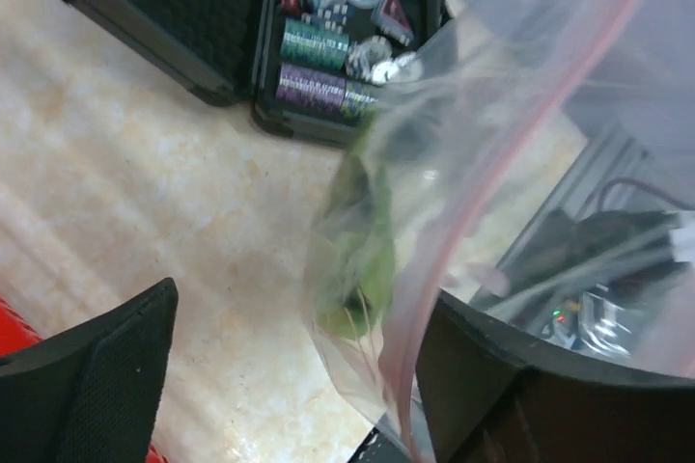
Should the hand be moved left or right to match up with the black case at pixel (208,39)? Left
Tell me whether the jaws would still fall short of the black case at pixel (208,39) once pushed 100mm along their axis. Yes
